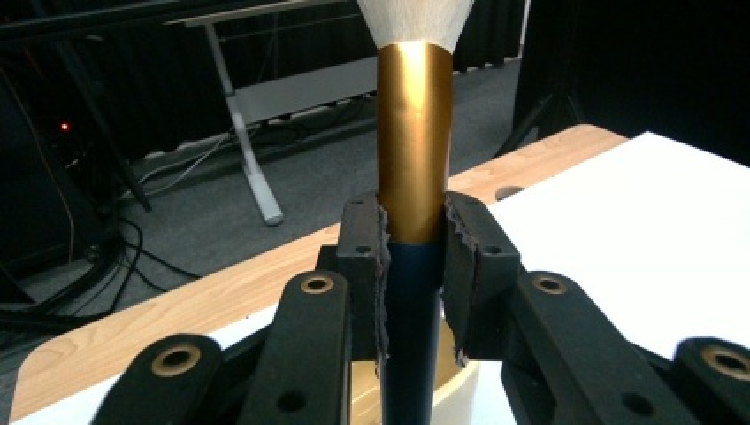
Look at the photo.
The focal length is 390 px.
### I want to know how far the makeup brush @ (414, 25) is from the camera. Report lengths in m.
The depth is 0.083 m.

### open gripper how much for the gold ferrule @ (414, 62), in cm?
Something like 1.7 cm.

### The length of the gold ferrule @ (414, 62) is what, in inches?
It's 1.8 in long.

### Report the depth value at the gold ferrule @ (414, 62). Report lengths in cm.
Roughly 8.5 cm from the viewpoint.

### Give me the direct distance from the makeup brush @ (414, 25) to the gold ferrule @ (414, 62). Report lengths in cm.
~0.8 cm

